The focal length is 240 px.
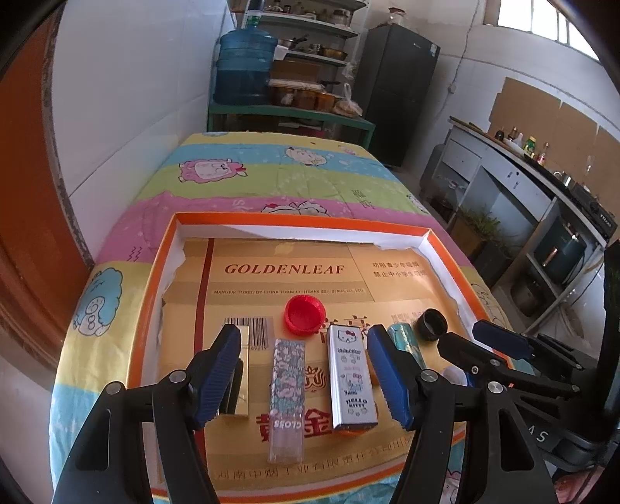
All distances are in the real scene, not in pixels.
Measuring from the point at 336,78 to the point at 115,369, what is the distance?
2543 mm

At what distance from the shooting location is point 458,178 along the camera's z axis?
124.4cm

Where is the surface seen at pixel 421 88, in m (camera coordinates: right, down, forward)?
(1.083, -1.663, 1.590)

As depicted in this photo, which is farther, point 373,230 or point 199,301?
point 373,230

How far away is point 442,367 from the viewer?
6.78 inches

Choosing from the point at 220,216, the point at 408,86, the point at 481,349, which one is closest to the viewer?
the point at 481,349

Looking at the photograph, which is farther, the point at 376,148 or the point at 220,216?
the point at 376,148

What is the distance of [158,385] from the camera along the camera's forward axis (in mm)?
64

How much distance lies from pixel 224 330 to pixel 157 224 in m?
0.195

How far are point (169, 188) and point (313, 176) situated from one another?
237 mm

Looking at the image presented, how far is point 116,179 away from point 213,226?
166 millimetres

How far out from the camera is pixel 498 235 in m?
1.061

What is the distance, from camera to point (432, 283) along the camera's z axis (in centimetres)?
24.6

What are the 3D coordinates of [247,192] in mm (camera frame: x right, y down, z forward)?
(-80, -101, 315)

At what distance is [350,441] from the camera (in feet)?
0.408

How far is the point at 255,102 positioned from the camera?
2.918ft

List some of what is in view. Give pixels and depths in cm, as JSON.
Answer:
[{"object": "orange-rimmed tray", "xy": [302, 222], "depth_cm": 24.0}, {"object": "gold box", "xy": [237, 382], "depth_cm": 12.7}, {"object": "red cap", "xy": [304, 313], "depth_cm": 17.6}, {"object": "Hello Kitty box", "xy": [352, 382], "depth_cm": 13.2}, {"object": "floral box", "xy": [288, 396], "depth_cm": 12.2}]

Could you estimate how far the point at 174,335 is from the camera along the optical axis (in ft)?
0.489
